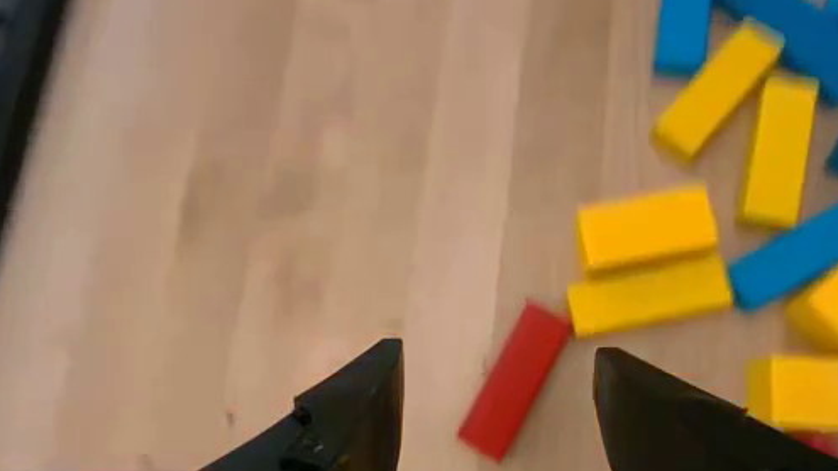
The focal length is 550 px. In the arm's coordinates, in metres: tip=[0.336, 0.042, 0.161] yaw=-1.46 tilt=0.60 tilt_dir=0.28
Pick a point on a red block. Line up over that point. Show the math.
Red block: at (539, 336)
Spot straight below the gripper: (524, 396)
Error right in the picture ~ 0.008 m
Error up in the picture ~ 0.027 m
Picture right, in the arm's axes = (cos(yaw), sin(yaw)) = (cos(-1.46), sin(-1.46)) = (0.111, -0.994)
Picture up, in the arm's axes = (-sin(yaw), cos(yaw)) = (0.994, 0.111)
Move = error right * picture right + error up * picture up = 0.008 * (0.111, -0.994) + 0.027 * (0.994, 0.111) = (0.028, -0.005) m
Goal = tip + move = (0.336, 0.042) + (0.028, -0.005) = (0.364, 0.037) m
Distance to move = sqrt(0.028**2 + (-0.005)**2) = 0.028 m
Lined up before moving (within 0.02 m)? 0.028 >= 0.02, so no
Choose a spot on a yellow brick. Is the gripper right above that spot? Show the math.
Yellow brick: at (649, 227)
Spot straight below the gripper: (524, 396)
Error right in the picture ~ 0.060 m
Error up in the picture ~ 0.075 m
Picture right, in the arm's axes = (cos(yaw), sin(yaw)) = (cos(-1.46), sin(-1.46)) = (0.111, -0.994)
Picture up, in the arm's axes = (-sin(yaw), cos(yaw)) = (0.994, 0.111)
Move = error right * picture right + error up * picture up = 0.060 * (0.111, -0.994) + 0.075 * (0.994, 0.111) = (0.081, -0.051) m
Goal = tip + move = (0.336, 0.042) + (0.081, -0.051) = (0.417, -0.009) m
Distance to move = sqrt(0.081**2 + (-0.051)**2) = 0.096 m
Lined up (within 0.02 m)? 0.096 >= 0.02, so no
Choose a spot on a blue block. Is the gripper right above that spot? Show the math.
Blue block: at (772, 271)
Spot straight below the gripper: (524, 396)
Error right in the picture ~ 0.118 m
Error up in the picture ~ 0.055 m
Picture right, in the arm's axes = (cos(yaw), sin(yaw)) = (cos(-1.46), sin(-1.46)) = (0.111, -0.994)
Picture up, in the arm's axes = (-sin(yaw), cos(yaw)) = (0.994, 0.111)
Move = error right * picture right + error up * picture up = 0.118 * (0.111, -0.994) + 0.055 * (0.994, 0.111) = (0.068, -0.111) m
Goal = tip + move = (0.336, 0.042) + (0.068, -0.111) = (0.404, -0.069) m
Distance to move = sqrt(0.068**2 + (-0.111)**2) = 0.130 m
Lined up (within 0.02 m)? 0.130 >= 0.02, so no
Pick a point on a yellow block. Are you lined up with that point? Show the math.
Yellow block: at (693, 117)
Spot straight below the gripper: (524, 396)
Error right in the picture ~ 0.090 m
Error up in the picture ~ 0.137 m
Picture right, in the arm's axes = (cos(yaw), sin(yaw)) = (cos(-1.46), sin(-1.46)) = (0.111, -0.994)
Picture up, in the arm's axes = (-sin(yaw), cos(yaw)) = (0.994, 0.111)
Move = error right * picture right + error up * picture up = 0.090 * (0.111, -0.994) + 0.137 * (0.994, 0.111) = (0.146, -0.074) m
Goal = tip + move = (0.336, 0.042) + (0.146, -0.074) = (0.482, -0.032) m
Distance to move = sqrt(0.146**2 + (-0.074)**2) = 0.164 m
Lined up (within 0.02 m)? 0.164 >= 0.02, so no
